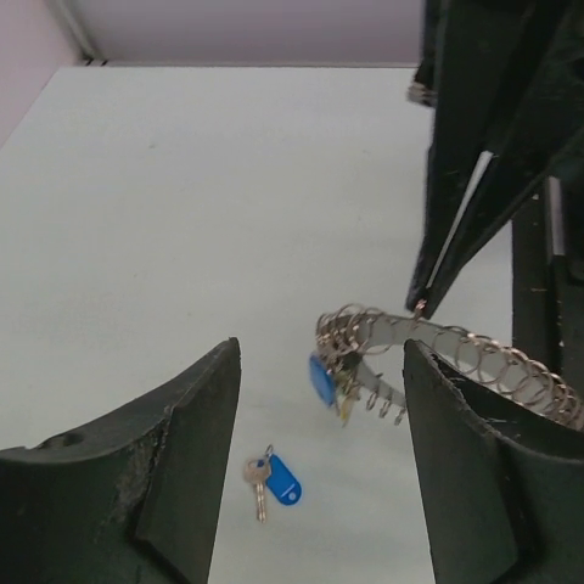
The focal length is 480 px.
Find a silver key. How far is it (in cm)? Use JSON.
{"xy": [257, 471], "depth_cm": 41.0}
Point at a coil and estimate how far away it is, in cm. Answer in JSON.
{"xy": [500, 368], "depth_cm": 21.1}
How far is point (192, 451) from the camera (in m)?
0.093
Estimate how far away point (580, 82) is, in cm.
12.8
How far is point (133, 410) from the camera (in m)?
0.091
